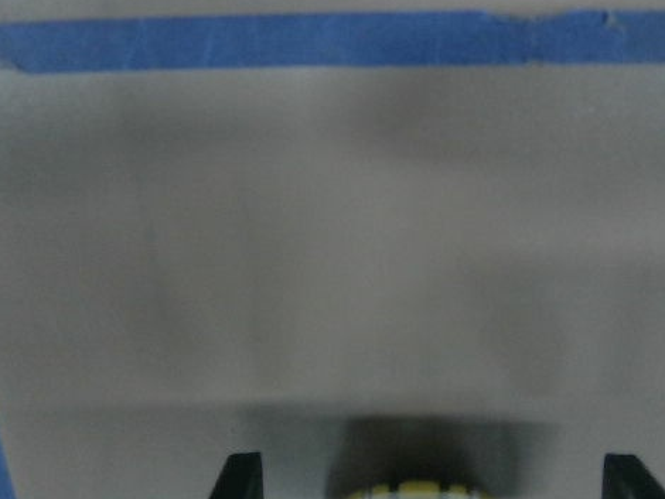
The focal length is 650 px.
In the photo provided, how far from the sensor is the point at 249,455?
0.491ft

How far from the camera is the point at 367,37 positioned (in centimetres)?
13.5

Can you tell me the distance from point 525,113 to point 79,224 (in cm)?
10.3

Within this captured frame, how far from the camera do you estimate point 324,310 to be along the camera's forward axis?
0.158 m

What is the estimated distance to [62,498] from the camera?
18.4cm

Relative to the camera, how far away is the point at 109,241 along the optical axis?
156mm

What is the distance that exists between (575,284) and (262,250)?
7.4 cm

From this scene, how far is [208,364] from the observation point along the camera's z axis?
0.166m

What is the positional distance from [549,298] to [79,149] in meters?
0.113

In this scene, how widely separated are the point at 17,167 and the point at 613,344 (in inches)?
5.71

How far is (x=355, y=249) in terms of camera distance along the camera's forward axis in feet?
0.499

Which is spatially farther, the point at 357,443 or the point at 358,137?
the point at 357,443

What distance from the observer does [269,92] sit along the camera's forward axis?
0.461 ft

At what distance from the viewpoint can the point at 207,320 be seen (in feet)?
0.530

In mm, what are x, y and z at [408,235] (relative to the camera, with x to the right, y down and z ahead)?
(17, -3, 150)

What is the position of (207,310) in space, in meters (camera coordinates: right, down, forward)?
(-0.030, 0.015, 0.160)

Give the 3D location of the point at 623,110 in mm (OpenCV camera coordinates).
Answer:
(62, -30, 136)

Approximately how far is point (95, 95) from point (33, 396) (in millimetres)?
80

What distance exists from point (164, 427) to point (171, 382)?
1.4cm

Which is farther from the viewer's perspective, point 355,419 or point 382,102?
point 355,419

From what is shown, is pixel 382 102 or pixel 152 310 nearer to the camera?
pixel 382 102
